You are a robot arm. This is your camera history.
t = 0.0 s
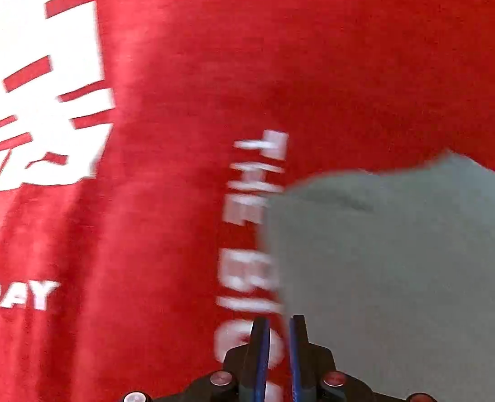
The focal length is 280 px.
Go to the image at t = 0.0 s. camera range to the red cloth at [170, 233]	21.1 centimetres.
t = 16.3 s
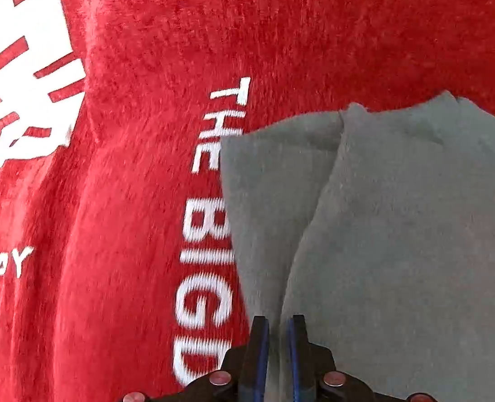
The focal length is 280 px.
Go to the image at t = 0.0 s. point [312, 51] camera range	17.6 centimetres.
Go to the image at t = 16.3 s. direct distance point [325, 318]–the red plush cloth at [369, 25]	19.5 centimetres.
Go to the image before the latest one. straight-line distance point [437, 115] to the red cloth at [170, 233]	23.8 centimetres.
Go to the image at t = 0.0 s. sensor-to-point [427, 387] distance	11.1 centimetres.
